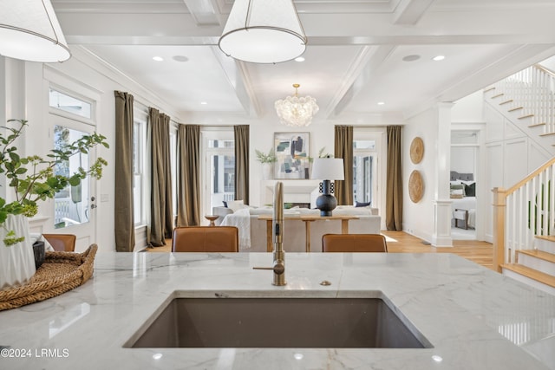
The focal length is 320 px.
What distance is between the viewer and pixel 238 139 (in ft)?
24.5

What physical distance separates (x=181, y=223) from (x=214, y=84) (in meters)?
3.29

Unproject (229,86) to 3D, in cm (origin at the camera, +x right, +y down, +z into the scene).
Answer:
(-80, -163, 527)

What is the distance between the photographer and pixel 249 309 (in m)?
1.02

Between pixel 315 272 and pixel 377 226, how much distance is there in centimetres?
367

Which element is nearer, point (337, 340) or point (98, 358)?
point (98, 358)

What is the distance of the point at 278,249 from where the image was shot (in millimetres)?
1050

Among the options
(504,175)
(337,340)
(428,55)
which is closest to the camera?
(337,340)

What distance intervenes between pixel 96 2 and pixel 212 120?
4.61 m

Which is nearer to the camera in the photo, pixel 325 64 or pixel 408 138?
pixel 325 64

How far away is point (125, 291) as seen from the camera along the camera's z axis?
39.9 inches

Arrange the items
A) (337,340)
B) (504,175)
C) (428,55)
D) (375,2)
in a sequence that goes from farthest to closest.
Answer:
(504,175) > (428,55) > (375,2) > (337,340)

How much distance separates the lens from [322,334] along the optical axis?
1020mm

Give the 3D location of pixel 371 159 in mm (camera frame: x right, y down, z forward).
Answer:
(2292, -634, 7762)

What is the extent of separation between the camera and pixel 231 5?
2723 mm

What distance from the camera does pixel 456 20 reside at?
9.45 feet

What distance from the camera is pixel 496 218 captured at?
4.05m

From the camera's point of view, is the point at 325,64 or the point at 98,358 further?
the point at 325,64

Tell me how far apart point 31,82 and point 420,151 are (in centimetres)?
626

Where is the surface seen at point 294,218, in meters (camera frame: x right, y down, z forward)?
(0.21, 0.42, 4.00)

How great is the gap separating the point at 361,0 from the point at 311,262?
249 centimetres

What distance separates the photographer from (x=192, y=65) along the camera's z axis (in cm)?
430

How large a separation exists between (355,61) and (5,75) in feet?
12.0
